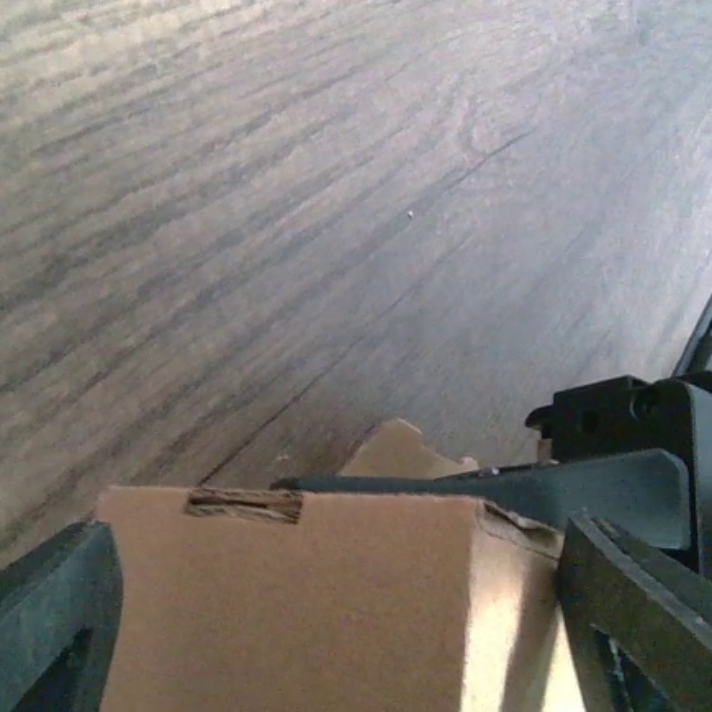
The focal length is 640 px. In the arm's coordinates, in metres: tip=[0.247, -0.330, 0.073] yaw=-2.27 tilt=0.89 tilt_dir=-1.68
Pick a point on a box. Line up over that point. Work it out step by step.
Box: at (290, 601)
Going straight down, the gripper lands at: (339, 558)
Gap right in the image ≈ -0.010 m
Gap up in the image ≈ -0.003 m
Image right, in the arm's axes = (cos(yaw), sin(yaw)) = (cos(-2.27), sin(-2.27)) = (-0.644, -0.765)
Image up, in the arm's axes = (-sin(yaw), cos(yaw)) = (0.765, -0.644)
Move = gap right × image right + gap up × image up = -0.010 × (-0.644, -0.765) + (-0.003) × (0.765, -0.644) = (0.004, 0.010) m
Goal = tip + move = (0.247, -0.330) + (0.004, 0.010) = (0.251, -0.320) m
Length of the move = √(0.004² + 0.010²) = 0.011 m
Lined up before moving (within 0.02 m)? 0.011 < 0.02, so yes
